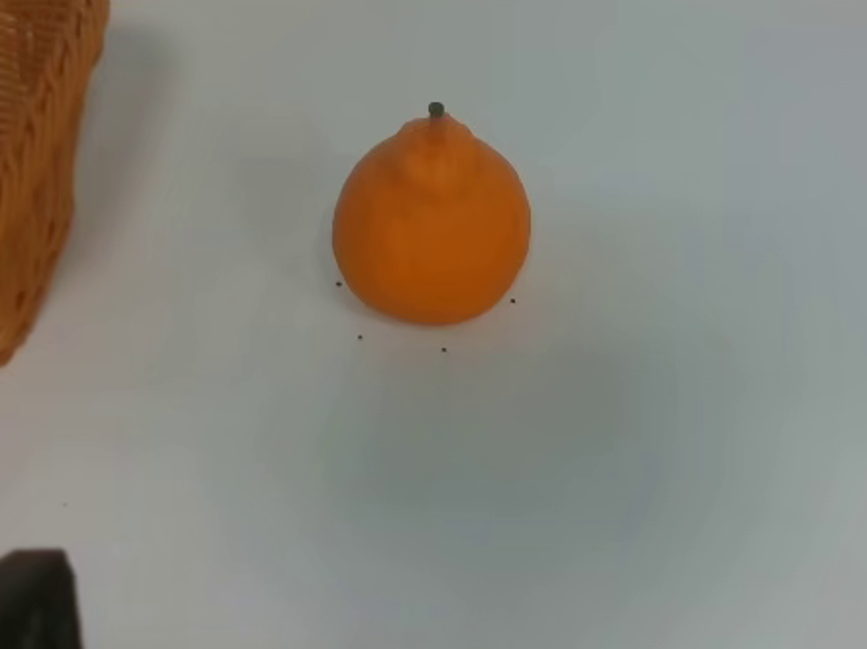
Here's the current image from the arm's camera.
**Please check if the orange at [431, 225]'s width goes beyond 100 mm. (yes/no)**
no

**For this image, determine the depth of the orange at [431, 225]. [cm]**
45.5 cm

